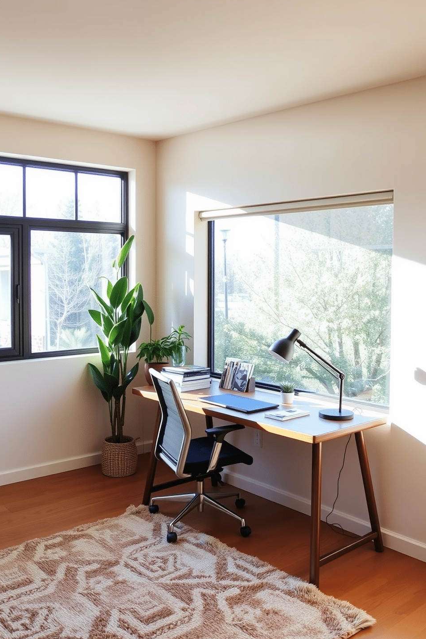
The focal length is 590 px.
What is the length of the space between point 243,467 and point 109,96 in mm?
2615

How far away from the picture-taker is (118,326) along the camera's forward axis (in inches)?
173

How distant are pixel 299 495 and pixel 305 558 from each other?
680 mm

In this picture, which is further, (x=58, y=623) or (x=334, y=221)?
(x=334, y=221)

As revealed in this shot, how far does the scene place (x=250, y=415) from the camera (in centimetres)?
329

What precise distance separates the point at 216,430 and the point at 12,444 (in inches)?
70.9

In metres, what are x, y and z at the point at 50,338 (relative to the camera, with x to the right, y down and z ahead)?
(-1.24, 0.14, 4.54)

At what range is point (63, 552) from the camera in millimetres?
3184

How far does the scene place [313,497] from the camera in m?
2.89

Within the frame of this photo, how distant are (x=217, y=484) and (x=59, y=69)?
2874 millimetres

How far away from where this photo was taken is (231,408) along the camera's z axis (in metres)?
3.41

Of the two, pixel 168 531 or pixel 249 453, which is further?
pixel 249 453

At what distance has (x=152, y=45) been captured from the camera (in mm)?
2774

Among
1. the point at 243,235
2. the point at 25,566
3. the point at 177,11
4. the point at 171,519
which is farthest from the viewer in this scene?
the point at 243,235

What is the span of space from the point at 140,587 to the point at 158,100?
2.76m

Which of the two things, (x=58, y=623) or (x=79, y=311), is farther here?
(x=79, y=311)

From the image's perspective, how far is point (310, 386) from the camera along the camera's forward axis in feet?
12.8

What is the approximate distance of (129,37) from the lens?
8.79ft

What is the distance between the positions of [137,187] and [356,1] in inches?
111

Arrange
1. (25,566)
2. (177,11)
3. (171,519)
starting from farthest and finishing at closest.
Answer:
(171,519), (25,566), (177,11)

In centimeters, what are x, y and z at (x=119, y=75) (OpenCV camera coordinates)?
(-51, -131, 321)

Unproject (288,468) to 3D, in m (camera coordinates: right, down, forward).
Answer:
(0.50, 0.97, 3.87)

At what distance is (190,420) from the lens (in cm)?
463
